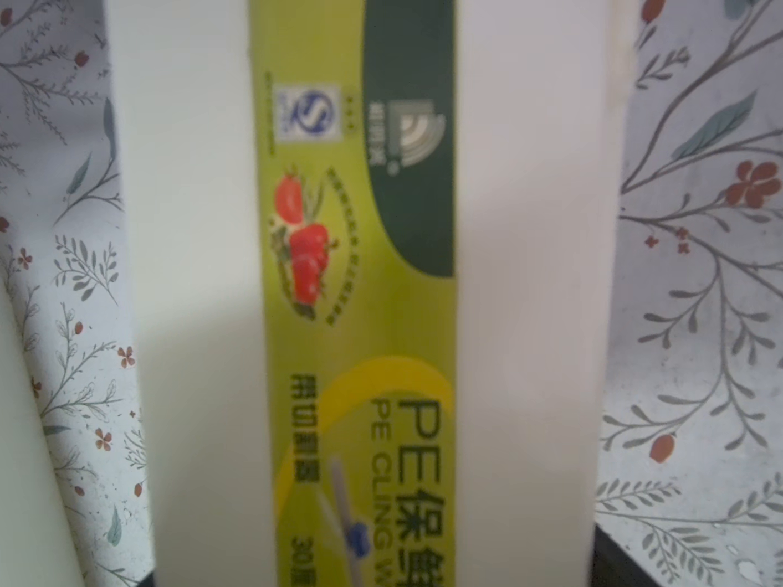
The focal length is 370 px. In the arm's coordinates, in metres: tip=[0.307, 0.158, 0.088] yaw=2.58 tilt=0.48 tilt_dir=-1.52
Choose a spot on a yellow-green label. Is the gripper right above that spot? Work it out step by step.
Yellow-green label: at (353, 63)
Spot straight below the gripper: (400, 538)
Gap right in the image: about 0.001 m
Gap up in the image: about 0.092 m
Image right, in the arm's axes = (cos(yaw), sin(yaw)) = (cos(2.58), sin(2.58)) = (-0.846, 0.533)
Image up, in the arm's axes = (-sin(yaw), cos(yaw)) = (-0.533, -0.846)
Move = gap right * image right + gap up * image up = 0.001 * (-0.846, 0.533) + 0.092 * (-0.533, -0.846) = (-0.050, -0.077) m
New position = tip + move = (0.307, 0.158) + (-0.050, -0.077) = (0.257, 0.081) m
Distance to move = sqrt((-0.050)^2 + (-0.077)^2) = 0.092 m
Lined up (within 0.02 m)? 0.092 >= 0.02, so no
